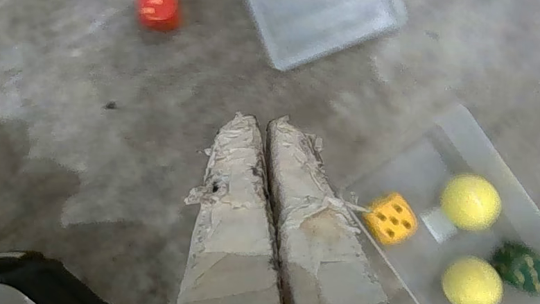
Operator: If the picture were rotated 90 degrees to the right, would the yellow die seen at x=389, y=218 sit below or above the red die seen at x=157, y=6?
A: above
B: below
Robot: B
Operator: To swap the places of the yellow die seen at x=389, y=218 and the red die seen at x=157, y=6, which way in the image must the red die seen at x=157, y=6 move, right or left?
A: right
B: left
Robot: A
